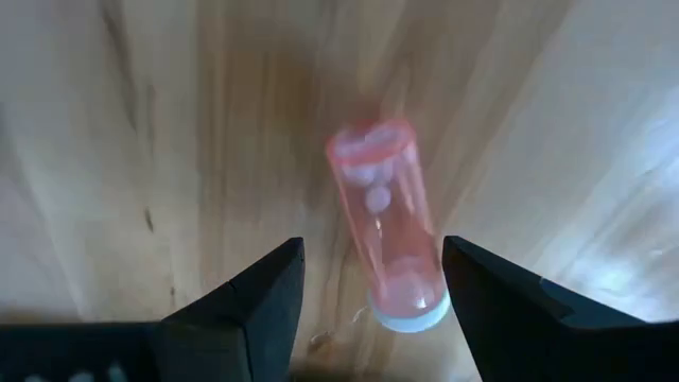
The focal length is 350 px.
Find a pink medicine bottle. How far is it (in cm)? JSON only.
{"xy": [373, 158], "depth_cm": 9.7}
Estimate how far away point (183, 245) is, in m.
0.128
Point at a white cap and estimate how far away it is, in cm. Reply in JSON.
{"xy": [414, 324], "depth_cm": 11.7}
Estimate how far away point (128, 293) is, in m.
0.147
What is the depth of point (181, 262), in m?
0.134
